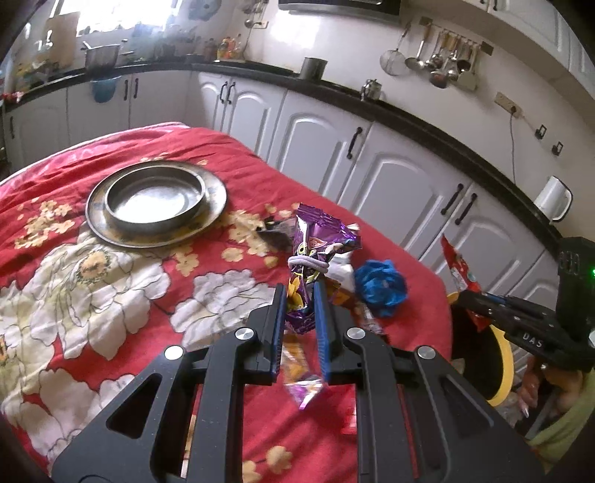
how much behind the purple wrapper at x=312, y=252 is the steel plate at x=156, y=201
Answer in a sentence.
With the purple wrapper at x=312, y=252 set to zero depth, the steel plate at x=156, y=201 sits at 131 mm.
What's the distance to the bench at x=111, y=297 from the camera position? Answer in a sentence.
The picture puts the bench at x=111, y=297 at a depth of 144 mm.
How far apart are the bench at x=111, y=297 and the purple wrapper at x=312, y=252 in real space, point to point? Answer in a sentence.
A string stretched from the bench at x=111, y=297 to the purple wrapper at x=312, y=252 would measure 175 mm.
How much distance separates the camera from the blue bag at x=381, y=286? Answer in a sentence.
The z-distance from the camera to the blue bag at x=381, y=286 is 242 mm.
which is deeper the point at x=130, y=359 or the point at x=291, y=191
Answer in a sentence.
As for the point at x=130, y=359 and the point at x=291, y=191, the farther away is the point at x=291, y=191.
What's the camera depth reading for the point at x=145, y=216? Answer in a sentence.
The distance between the lens and the point at x=145, y=216 is 241 mm.
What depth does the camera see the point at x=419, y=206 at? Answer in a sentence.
The estimated depth of the point at x=419, y=206 from the camera is 720 mm.
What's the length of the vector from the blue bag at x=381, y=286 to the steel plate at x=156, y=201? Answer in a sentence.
Between the blue bag at x=381, y=286 and the steel plate at x=156, y=201, the distance is 306 mm.
